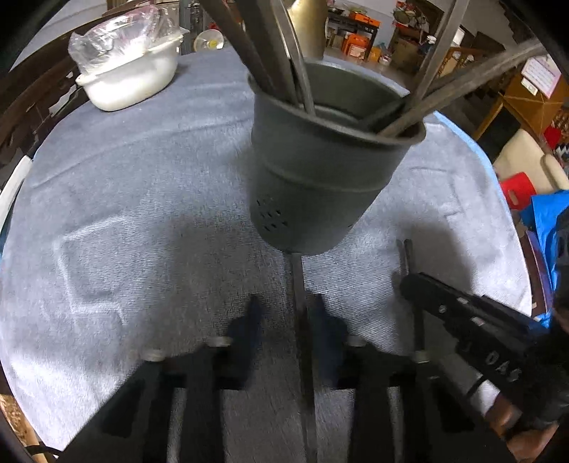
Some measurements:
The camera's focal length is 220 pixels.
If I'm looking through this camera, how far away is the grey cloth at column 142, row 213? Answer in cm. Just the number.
14.5
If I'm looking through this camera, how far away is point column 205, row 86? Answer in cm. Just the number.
24.3
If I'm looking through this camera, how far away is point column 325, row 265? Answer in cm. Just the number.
14.7
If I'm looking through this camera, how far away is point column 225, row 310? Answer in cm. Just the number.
12.6
